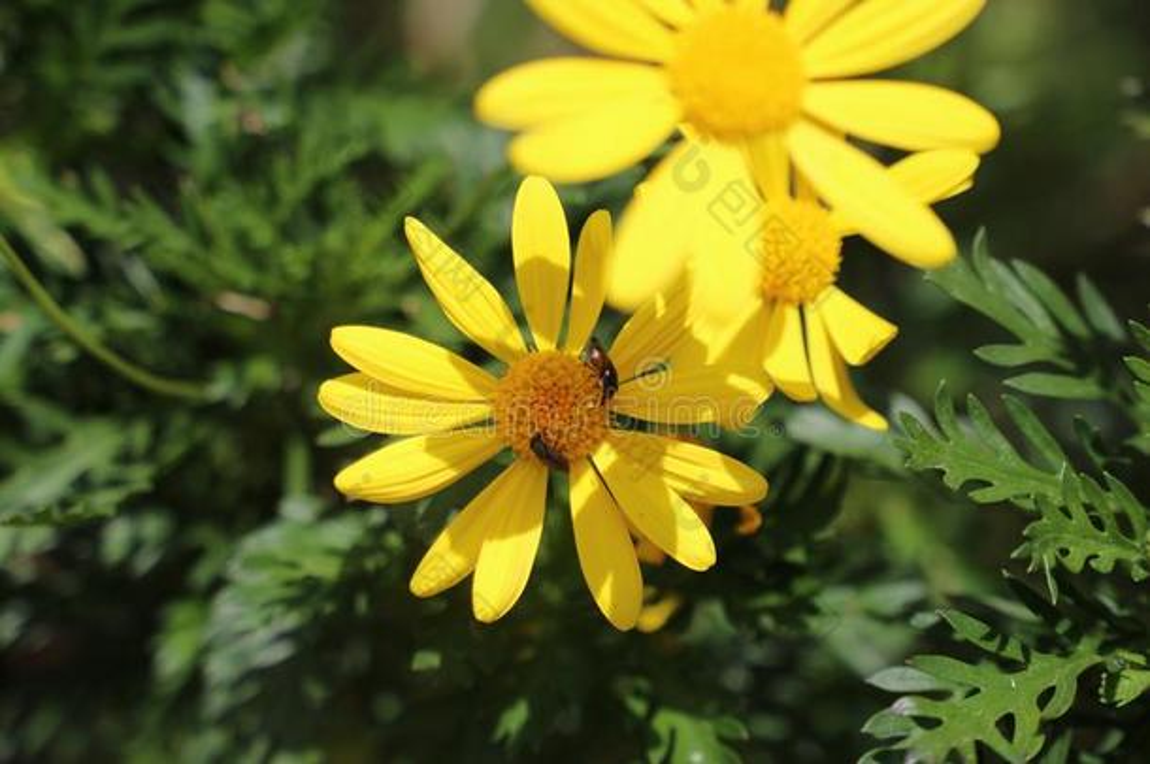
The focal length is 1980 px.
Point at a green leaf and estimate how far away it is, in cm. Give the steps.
Location: (1039, 325)
Edges: (956, 261), (1118, 385)
Apparent size = √((1118 − 956)² + (385 − 261)²) = 204 px
Physical size ≈ 2.7 cm
Depth = focal length × physical size ÷ apparent size = 1980 × 2.7 ÷ 204 = 26.2 cm
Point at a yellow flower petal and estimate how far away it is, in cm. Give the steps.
Location: (903, 114)
Edges: (805, 99), (1000, 131)
Apparent size = √((1000 − 805)² + (131 − 99)²) = 198 px
Physical size ≈ 2.2 cm
Depth = focal length × physical size ÷ apparent size = 1980 × 2.2 ÷ 198 = 22.0 cm
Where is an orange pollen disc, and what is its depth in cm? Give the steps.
Location: (738, 74)
Edges: (679, 44), (802, 104)
Apparent size = √((802 − 679)² + (104 − 44)²) = 137 px
Physical size ≈ 1.5 cm
Depth = focal length × physical size ÷ apparent size = 1980 × 1.5 ÷ 137 = 21.7 cm
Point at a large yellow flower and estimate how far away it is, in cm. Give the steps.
Location: (542, 419)
Edges: (338, 329), (711, 544)
Apparent size = √((711 − 338)² + (544 − 329)²) = 431 px
Physical size ≈ 5.0 cm
Depth = focal length × physical size ÷ apparent size = 1980 × 5.0 ÷ 431 = 23.0 cm
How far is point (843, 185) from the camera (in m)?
0.213
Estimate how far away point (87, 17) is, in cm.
30.4
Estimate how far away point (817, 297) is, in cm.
23.4
